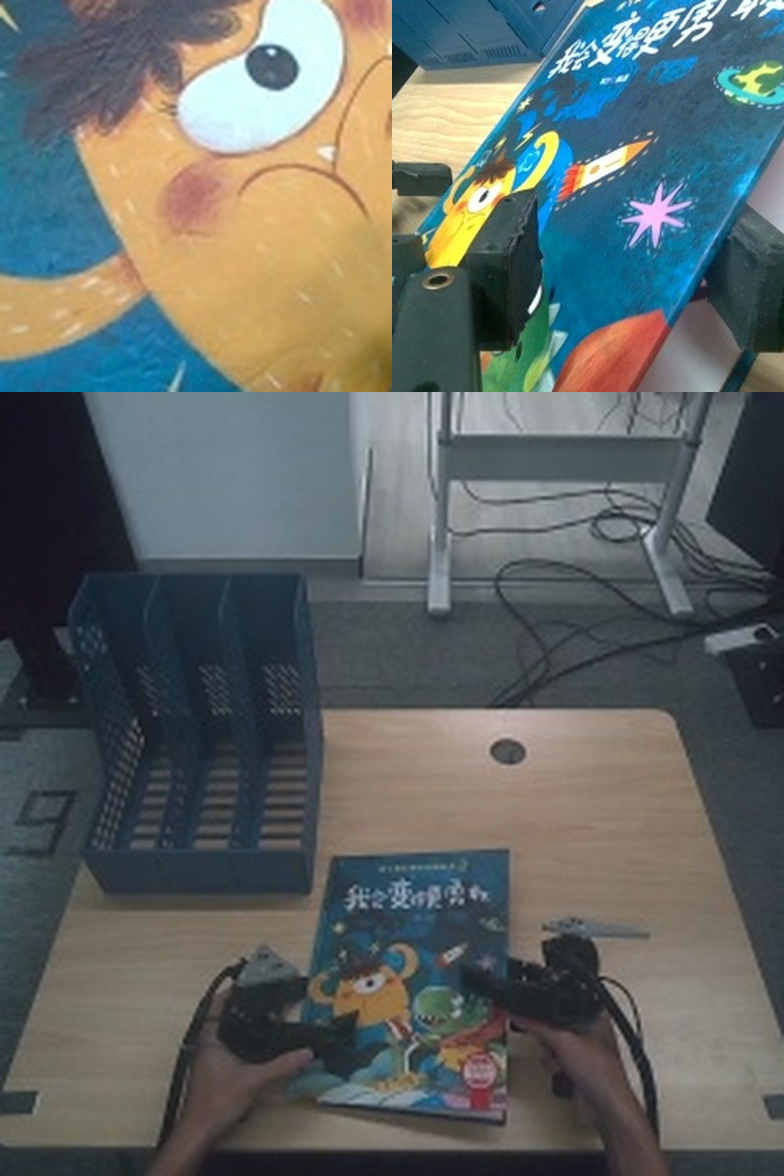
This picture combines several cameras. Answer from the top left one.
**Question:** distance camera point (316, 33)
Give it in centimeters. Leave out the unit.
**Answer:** 11.7

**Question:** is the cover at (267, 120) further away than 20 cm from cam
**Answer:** no

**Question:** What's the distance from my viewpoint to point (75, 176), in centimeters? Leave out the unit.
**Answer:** 9.5

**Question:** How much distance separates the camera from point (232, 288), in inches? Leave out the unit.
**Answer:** 3.7

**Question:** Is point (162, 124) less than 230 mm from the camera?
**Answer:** yes

